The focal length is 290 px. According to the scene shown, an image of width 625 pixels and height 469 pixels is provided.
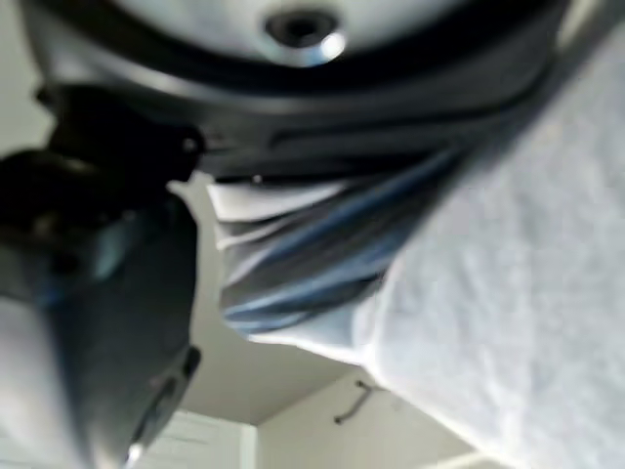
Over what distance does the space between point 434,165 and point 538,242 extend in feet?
0.088

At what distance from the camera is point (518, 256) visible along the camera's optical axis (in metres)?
0.063

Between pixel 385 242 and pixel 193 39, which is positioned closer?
pixel 193 39

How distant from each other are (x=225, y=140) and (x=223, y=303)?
0.050 m

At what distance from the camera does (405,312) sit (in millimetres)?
77

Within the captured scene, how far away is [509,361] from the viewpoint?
0.254 feet

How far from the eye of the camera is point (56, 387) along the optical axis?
2.15 inches

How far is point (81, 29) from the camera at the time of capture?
4.2cm

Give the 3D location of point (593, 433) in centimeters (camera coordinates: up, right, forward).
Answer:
(-4.1, 6.1, 6.2)

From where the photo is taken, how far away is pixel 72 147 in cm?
4.9

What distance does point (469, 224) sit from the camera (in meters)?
0.067

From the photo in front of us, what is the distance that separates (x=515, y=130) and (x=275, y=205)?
0.058 meters

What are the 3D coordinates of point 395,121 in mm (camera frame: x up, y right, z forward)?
(26, 18, 62)

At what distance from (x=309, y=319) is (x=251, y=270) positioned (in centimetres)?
2.2

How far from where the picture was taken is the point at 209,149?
68mm

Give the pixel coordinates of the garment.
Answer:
(294, 253)

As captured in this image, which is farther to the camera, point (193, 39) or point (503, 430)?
point (503, 430)

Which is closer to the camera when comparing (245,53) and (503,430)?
(245,53)
